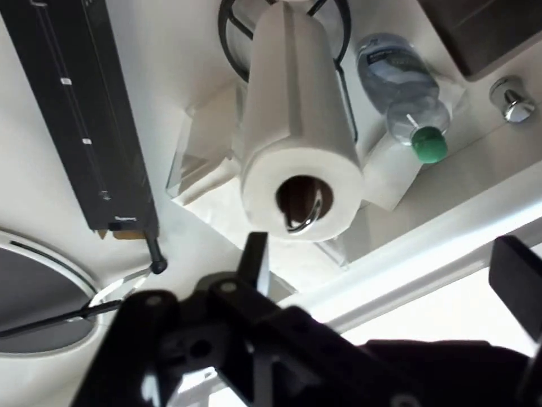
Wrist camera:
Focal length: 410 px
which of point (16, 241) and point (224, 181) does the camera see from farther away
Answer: Point (16, 241) lies farther out.
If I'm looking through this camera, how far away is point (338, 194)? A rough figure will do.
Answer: It's roughly 0.28 meters from the lens.
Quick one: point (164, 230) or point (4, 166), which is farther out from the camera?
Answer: Point (164, 230) is further away.
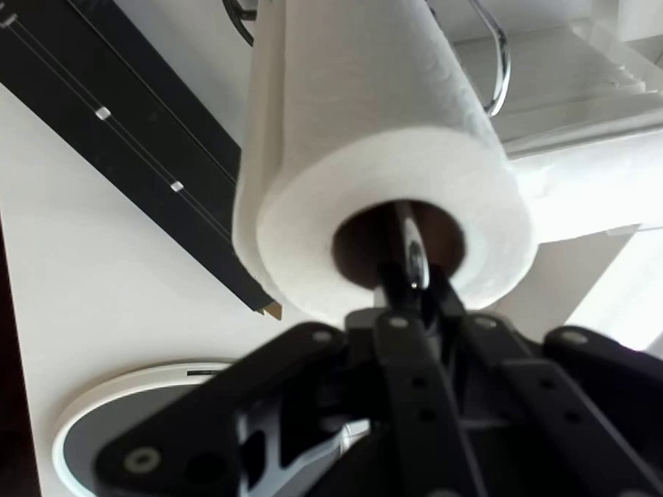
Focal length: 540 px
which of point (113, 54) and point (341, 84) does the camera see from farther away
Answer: Point (113, 54) lies farther out.
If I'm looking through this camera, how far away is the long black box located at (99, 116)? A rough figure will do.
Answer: It's roughly 0.42 meters from the lens.
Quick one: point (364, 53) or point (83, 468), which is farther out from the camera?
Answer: Point (83, 468) is further away.
